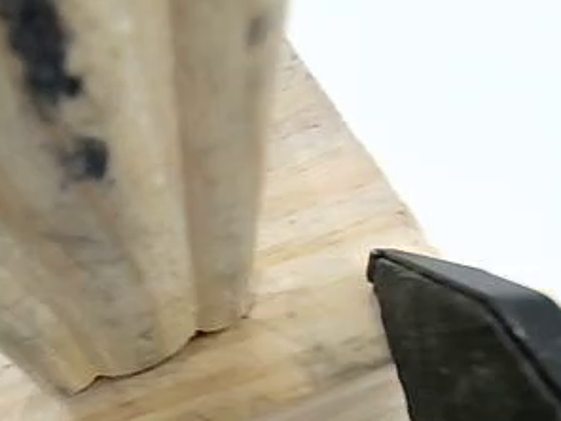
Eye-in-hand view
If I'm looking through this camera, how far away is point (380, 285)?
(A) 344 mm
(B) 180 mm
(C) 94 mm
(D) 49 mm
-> (C)
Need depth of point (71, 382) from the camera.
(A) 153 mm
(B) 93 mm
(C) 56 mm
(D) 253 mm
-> (B)
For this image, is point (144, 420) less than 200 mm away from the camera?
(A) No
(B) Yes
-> (B)
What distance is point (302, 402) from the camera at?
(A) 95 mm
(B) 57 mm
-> (A)
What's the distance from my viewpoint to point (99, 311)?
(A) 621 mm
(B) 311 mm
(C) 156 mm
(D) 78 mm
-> (D)
